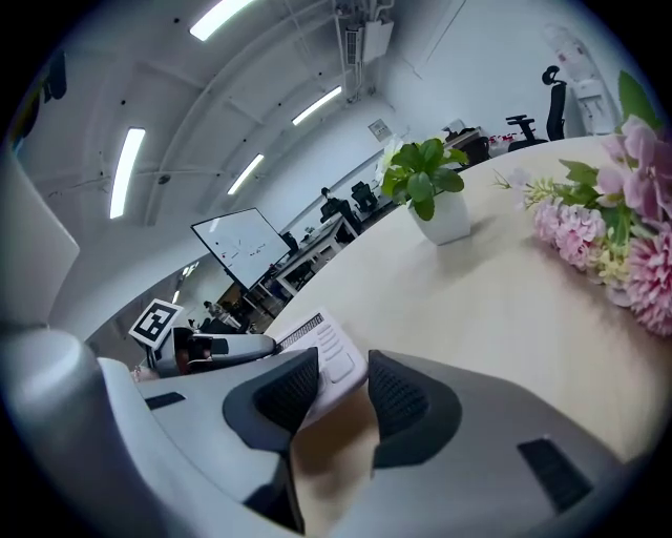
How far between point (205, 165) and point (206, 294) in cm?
474.9

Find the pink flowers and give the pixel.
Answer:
[621, 242]

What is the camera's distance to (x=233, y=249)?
1.66 metres

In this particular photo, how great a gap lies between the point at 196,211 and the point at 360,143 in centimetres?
516.8

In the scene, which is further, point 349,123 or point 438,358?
point 349,123

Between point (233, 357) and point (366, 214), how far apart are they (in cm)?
491.0

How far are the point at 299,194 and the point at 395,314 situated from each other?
5.23 m

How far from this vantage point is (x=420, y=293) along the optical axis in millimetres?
168

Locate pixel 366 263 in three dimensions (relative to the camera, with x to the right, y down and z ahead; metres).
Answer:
(0.060, -0.017, 0.340)

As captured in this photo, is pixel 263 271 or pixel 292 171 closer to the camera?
pixel 263 271

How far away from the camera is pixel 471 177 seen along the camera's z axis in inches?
11.62

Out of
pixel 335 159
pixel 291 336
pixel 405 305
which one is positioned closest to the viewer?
pixel 405 305

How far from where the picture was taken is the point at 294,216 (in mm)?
4896

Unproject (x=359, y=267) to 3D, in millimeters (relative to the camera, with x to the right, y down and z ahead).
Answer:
(45, -8, 351)

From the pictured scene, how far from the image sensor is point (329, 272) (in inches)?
19.06

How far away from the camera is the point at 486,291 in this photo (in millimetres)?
109

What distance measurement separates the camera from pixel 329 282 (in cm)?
41.5

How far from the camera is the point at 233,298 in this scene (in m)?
5.76
